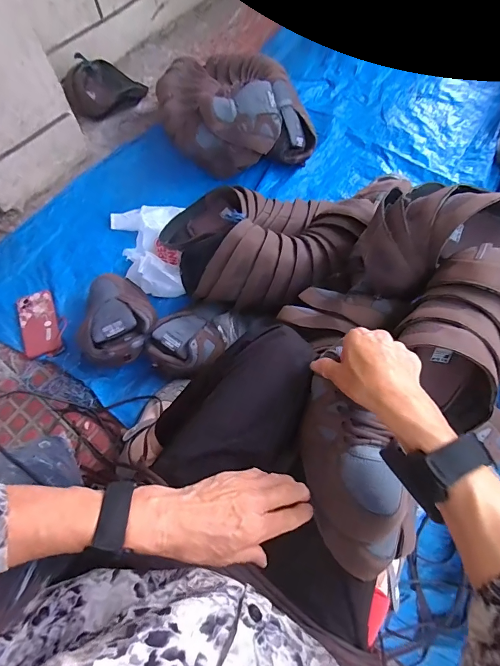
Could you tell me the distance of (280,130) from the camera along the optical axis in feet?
3.04

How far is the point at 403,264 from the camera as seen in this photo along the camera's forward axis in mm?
544

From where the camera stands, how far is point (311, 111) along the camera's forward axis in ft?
3.72

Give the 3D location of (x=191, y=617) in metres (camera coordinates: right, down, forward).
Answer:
(-0.039, 0.189, 0.243)

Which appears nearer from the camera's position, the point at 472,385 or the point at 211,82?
the point at 472,385

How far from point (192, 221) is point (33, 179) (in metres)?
0.46

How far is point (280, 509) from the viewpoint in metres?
0.33

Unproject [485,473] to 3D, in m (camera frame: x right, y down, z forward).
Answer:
(0.162, 0.097, 0.252)

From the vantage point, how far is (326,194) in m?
1.03

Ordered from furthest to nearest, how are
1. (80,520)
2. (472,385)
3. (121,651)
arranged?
(472,385) → (80,520) → (121,651)

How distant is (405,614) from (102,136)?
4.404ft

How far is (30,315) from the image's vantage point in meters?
0.86

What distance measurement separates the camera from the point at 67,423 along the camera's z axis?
762 mm

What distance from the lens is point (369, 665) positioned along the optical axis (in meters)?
0.34

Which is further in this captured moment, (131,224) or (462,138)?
(462,138)

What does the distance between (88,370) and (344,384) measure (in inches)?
24.62

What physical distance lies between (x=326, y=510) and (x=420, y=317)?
257mm

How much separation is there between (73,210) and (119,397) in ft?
1.93

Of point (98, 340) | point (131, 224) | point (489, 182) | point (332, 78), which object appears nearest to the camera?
point (98, 340)

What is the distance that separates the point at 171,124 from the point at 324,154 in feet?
1.50

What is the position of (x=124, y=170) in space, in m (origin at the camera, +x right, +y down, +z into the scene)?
(-0.373, -0.481, 1.088)

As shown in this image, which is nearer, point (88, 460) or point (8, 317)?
point (88, 460)

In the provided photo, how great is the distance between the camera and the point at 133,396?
77.4cm
